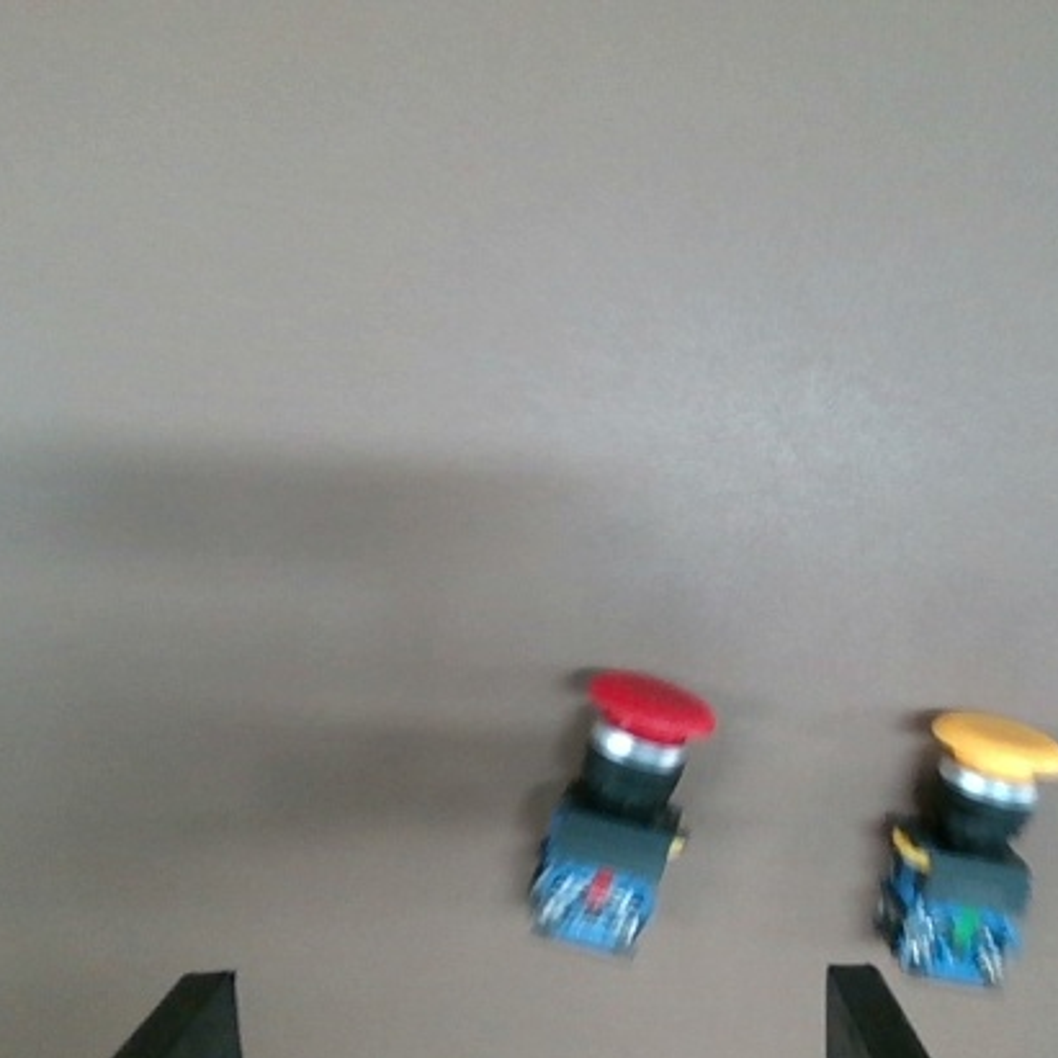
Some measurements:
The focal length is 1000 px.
Query: Measure longest side of the red-capped button at 639,706.
A. 1.8 centimetres
B. 3.7 centimetres
Result: B
Query: i need the depth for the yellow-capped button at 1000,747
A. 14.7 centimetres
B. 28.6 centimetres
Result: B
Query: What's the 3D distance the red-capped button at 639,706 to the yellow-capped button at 1000,747?
A. 10.5 centimetres
B. 20.2 centimetres
Result: A
